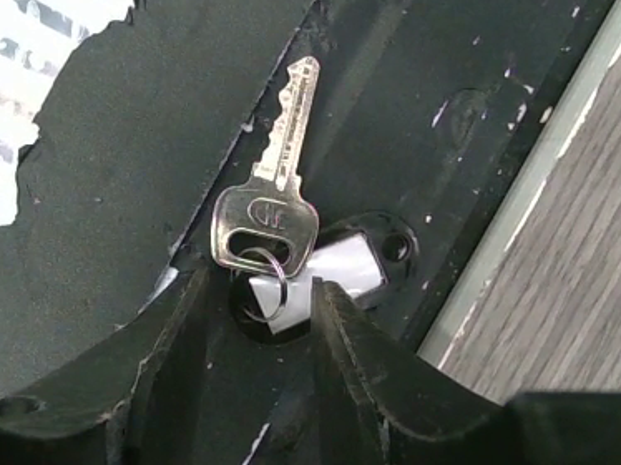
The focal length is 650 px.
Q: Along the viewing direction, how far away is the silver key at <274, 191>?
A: 6.0in.
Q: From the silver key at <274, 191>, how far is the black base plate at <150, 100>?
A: 1.4in.
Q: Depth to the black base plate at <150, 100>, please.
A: 5.8in.
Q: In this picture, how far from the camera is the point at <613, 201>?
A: 6.7in.
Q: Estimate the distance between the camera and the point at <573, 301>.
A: 6.7in.
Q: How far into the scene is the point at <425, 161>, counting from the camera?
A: 6.3in.
